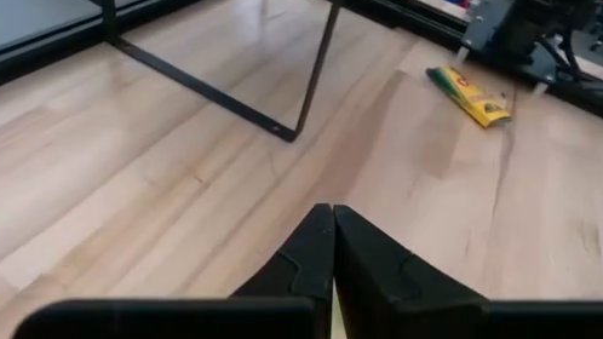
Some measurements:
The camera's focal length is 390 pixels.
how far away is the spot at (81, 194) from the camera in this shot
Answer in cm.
Roughly 25.4cm.

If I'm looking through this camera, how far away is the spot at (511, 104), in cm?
Roughly 46.9cm.

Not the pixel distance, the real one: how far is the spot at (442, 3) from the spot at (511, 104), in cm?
Roughly 24.7cm.

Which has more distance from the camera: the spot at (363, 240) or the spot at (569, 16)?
The spot at (569, 16).

